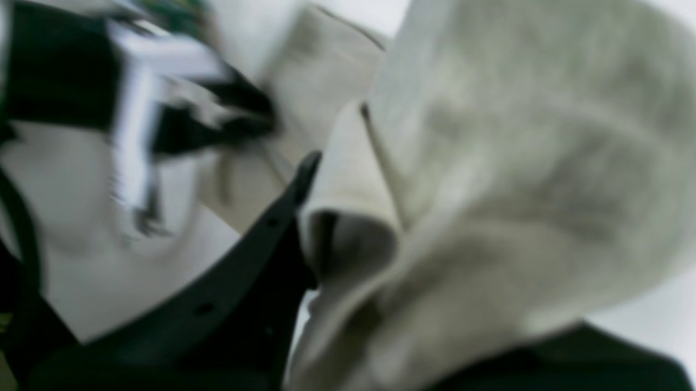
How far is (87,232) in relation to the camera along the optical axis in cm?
31.1

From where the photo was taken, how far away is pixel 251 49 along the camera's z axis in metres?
0.273

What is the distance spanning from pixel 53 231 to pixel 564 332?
420 mm

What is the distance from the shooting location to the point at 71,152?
32.3cm

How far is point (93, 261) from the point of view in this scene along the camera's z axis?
306 millimetres

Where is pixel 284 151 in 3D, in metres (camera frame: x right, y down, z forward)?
(-0.048, -0.034, 0.252)

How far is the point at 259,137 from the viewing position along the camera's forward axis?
9.99 inches

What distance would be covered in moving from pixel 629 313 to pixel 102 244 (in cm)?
40.7

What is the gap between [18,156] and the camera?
0.343m

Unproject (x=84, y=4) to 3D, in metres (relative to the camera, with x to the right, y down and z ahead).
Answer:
(-0.256, -0.186, 0.318)

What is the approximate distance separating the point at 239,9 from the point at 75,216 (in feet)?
0.813

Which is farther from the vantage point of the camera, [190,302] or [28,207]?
[28,207]

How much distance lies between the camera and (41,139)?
1.102ft

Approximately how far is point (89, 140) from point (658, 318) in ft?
1.520

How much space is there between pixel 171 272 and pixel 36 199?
0.187 metres

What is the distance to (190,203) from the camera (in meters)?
0.276

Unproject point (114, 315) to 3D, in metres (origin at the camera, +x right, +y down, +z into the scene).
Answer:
(-0.205, 0.105, 0.292)

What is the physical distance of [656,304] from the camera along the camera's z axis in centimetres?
18.0

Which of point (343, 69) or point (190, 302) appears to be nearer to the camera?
point (190, 302)

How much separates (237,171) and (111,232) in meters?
0.143
